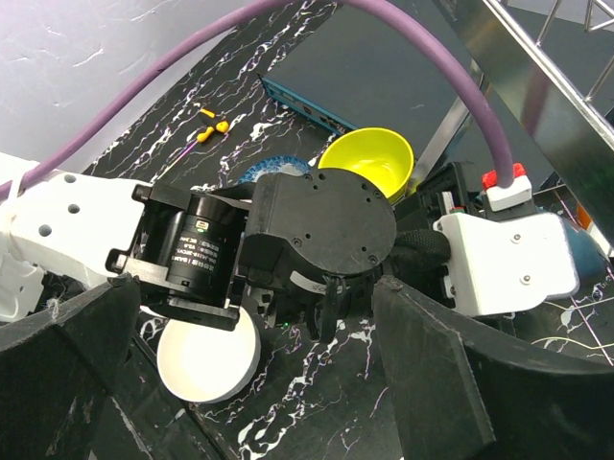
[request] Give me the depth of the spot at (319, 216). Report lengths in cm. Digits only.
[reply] 19.5
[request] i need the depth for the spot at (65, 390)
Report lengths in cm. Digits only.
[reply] 9.2
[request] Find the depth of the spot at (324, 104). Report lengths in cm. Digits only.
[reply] 61.8
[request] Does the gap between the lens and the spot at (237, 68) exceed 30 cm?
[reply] yes
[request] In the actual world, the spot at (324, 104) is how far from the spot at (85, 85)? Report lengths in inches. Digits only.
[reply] 16.6
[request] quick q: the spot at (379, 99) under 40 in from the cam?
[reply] yes
